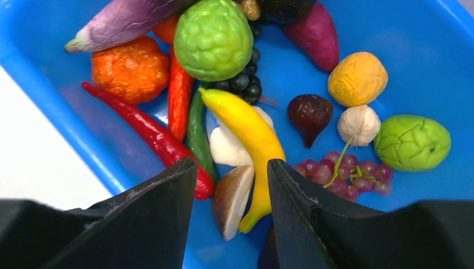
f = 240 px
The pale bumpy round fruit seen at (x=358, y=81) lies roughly 19.0 cm from the fingertips.
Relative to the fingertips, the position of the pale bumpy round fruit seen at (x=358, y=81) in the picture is higher.
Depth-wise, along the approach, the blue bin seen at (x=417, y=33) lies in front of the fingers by 13.3 cm.
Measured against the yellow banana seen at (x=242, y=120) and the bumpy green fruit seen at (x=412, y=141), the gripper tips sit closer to the yellow banana.
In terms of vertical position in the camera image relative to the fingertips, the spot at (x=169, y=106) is further up.
